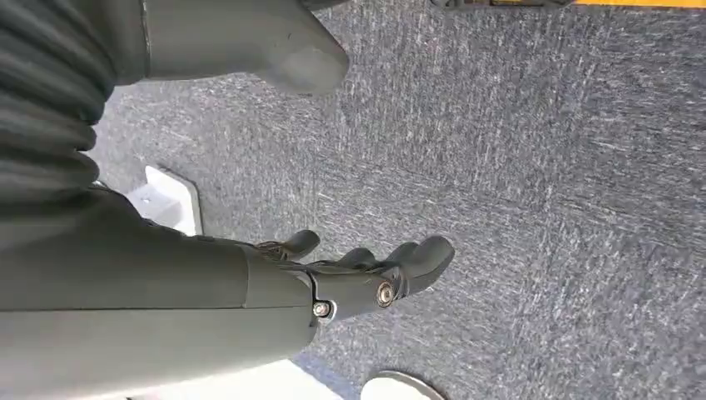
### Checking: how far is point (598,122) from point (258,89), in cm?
approx. 68.8 centimeters

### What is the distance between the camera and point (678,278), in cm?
approx. 52.1 centimeters

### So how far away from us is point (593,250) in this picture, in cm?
approx. 56.9 centimeters

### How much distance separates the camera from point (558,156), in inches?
approx. 21.6 inches

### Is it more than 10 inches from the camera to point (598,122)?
yes

